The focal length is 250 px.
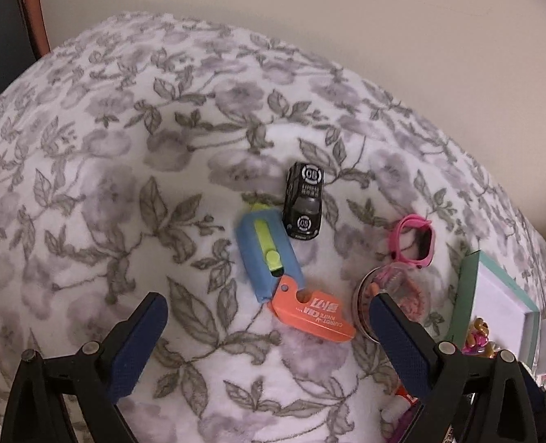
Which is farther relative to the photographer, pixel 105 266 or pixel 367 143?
pixel 367 143

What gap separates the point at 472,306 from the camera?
0.18 m

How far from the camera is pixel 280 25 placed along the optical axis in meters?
0.35

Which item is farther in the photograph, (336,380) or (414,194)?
(414,194)

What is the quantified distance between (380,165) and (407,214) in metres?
0.07

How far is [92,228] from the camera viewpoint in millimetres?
182

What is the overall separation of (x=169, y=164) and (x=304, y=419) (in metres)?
0.26

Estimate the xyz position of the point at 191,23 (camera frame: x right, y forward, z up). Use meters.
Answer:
(-0.158, 0.363, 0.397)

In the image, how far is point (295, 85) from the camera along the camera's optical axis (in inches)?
12.12

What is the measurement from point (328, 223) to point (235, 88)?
0.21m

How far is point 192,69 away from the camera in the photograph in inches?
11.50

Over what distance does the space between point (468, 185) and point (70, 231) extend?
513 mm

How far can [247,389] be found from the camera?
0.16 meters

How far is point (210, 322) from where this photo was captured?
17.5 centimetres

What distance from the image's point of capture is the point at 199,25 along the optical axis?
1.178 feet

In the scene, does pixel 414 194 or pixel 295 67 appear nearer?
pixel 414 194

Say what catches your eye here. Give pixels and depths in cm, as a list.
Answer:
- orange knife (311, 314): 17.1 cm

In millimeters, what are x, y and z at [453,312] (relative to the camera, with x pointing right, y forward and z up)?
(202, 212, -100)
